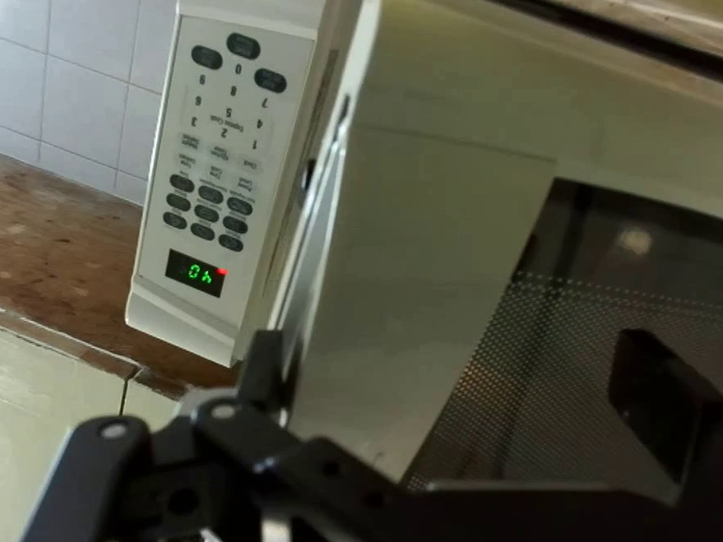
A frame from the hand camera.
> Is distance camera to the spot at pixel (0, 284) smaller than 40 cm?
Nope
> Which is closer to the camera if you compare the spot at pixel (217, 39) and the spot at pixel (90, 521)?
The spot at pixel (90, 521)
> How far away does the spot at pixel (124, 389) sit from the point where this was shot?
~46.2 cm
> From where this photo was taken, how far away is the spot at pixel (220, 178)?
~34.2 cm
> Tell me the distance from the viewpoint to the spot at pixel (264, 76).
~32.3 cm
> what depth is the spot at pixel (322, 466) at
~9.0 cm
